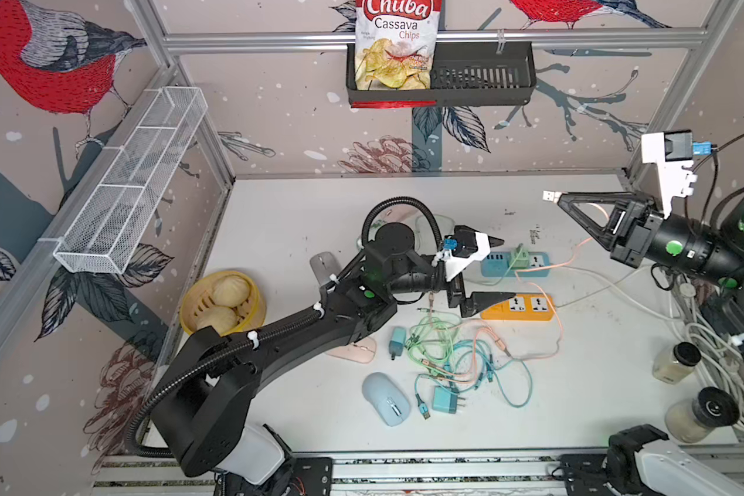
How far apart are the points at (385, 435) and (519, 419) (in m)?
0.259
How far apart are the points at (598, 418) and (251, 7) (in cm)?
109.2
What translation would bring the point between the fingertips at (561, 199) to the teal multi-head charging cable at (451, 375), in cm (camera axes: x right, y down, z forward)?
-9.8, 34.3, 34.2
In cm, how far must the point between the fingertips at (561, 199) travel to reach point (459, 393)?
50.2
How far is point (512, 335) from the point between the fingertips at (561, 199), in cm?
50.4
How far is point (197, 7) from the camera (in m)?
0.909
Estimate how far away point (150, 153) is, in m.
0.848
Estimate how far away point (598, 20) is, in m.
0.946
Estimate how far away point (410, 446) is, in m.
0.810
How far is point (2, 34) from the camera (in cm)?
61.0
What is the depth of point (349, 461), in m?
0.777
